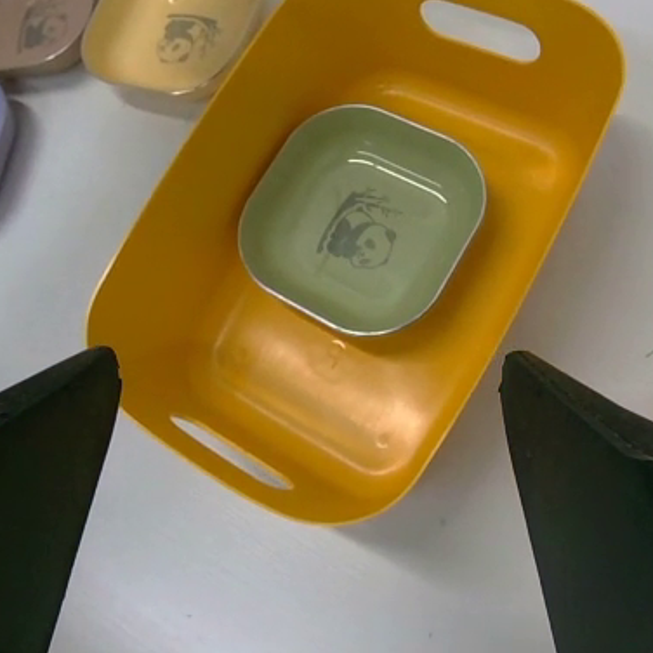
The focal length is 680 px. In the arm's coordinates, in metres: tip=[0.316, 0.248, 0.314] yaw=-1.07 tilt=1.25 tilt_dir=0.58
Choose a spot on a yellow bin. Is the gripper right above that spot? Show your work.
Yellow bin: pixel (320, 421)
Where the gripper would land: (445, 478)
Offset right in the image ≈ -0.078 m
Offset up in the image ≈ 0.037 m
Image right, in the arm's axes = (cos(yaw), sin(yaw)) = (cos(-1.07), sin(-1.07)) = (0.480, -0.877)
Image up, in the arm's axes = (-sin(yaw), cos(yaw)) = (0.877, 0.480)
Move = offset right × image right + offset up × image up = -0.078 × (0.480, -0.877) + 0.037 × (0.877, 0.480) = (-0.005, 0.086) m
Target = tip + move = (0.316, 0.248) + (-0.005, 0.086) = (0.311, 0.334) m
Distance to move = √((-0.005)² + 0.086²) = 0.086 m
Lined up (within 0.02 m)? 0.086 ≥ 0.02, so no
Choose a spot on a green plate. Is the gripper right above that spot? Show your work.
Green plate: pixel (362, 219)
Where the gripper would land: (445, 478)
Offset right in the image ≈ -0.045 m
Offset up in the image ≈ 0.168 m
Image right, in the arm's axes = (cos(yaw), sin(yaw)) = (cos(-1.07), sin(-1.07)) = (0.480, -0.877)
Image up, in the arm's axes = (-sin(yaw), cos(yaw)) = (0.877, 0.480)
Move = offset right × image right + offset up × image up = -0.045 × (0.480, -0.877) + 0.168 × (0.877, 0.480) = (0.126, 0.120) m
Target = tip + move = (0.316, 0.248) + (0.126, 0.120) = (0.442, 0.368) m
Distance to move = √(0.126² + 0.120²) = 0.174 m
Lined up (within 0.02 m)? 0.174 ≥ 0.02, so no
